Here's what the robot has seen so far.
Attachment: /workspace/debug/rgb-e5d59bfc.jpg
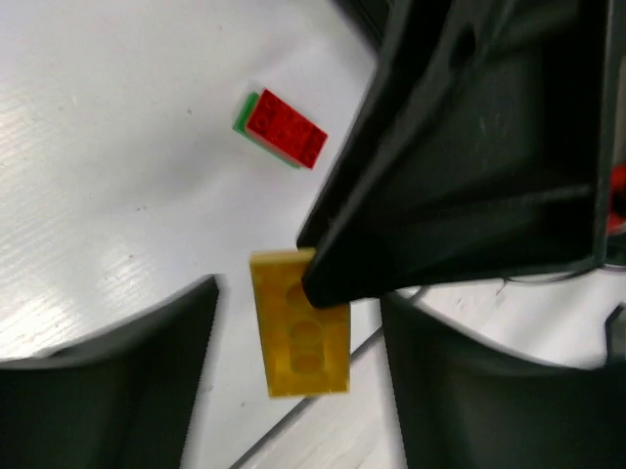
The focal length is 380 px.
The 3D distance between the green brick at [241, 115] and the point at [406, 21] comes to 21 centimeters.
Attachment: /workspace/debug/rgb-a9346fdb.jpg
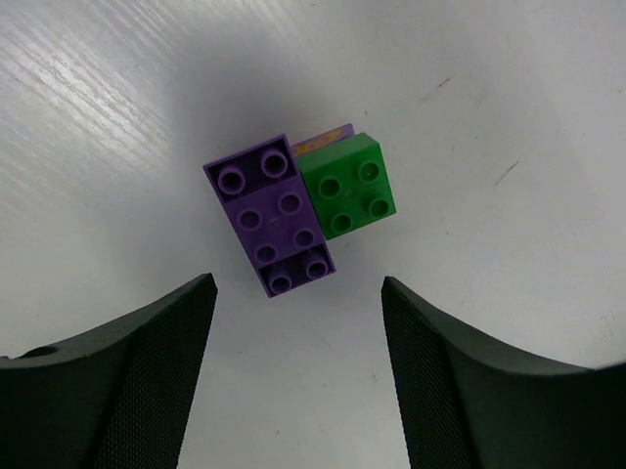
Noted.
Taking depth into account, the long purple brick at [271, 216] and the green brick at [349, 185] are 3 centimeters apart.
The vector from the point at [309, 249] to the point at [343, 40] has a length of 9 centimeters.
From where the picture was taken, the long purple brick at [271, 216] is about 15 centimeters away.
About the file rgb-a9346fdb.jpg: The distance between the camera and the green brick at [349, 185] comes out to 15 centimeters.
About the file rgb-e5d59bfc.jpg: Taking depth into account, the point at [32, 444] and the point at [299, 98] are 30 centimeters apart.
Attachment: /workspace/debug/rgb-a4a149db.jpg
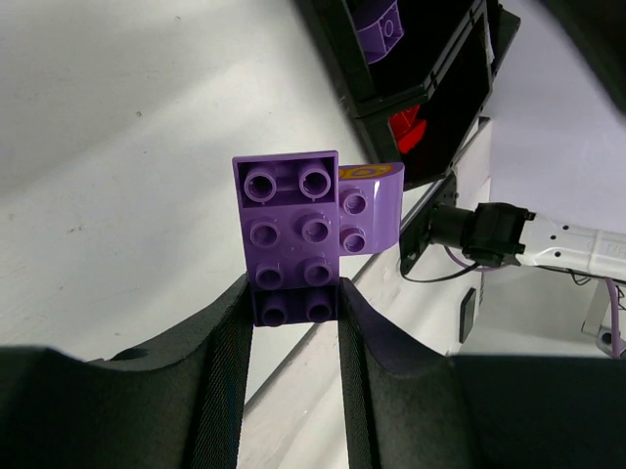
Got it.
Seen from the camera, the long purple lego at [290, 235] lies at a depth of 12 centimeters.
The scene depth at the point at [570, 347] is 106 centimeters.
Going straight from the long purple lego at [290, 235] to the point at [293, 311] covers 3 centimeters.
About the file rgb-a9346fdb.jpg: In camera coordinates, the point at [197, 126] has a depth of 16 centimeters.
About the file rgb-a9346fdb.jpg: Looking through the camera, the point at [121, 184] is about 17 centimeters away.
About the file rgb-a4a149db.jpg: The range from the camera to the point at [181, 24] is 24 centimeters.
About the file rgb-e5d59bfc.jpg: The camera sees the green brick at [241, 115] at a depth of 29 centimeters.
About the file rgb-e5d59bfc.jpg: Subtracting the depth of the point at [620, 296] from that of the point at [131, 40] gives -55 centimeters.
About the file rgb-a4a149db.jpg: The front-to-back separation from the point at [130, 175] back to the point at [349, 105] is 12 centimeters.
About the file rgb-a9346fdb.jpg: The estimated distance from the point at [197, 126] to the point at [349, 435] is 24 centimeters.
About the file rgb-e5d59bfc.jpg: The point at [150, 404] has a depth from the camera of 11 centimeters.
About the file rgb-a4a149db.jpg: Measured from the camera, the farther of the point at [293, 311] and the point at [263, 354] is the point at [263, 354].
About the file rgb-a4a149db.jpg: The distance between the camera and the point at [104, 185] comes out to 22 centimeters.
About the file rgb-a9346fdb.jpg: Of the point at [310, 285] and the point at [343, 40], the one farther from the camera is the point at [310, 285].
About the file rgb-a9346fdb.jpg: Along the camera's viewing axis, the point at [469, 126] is 19 centimeters out.
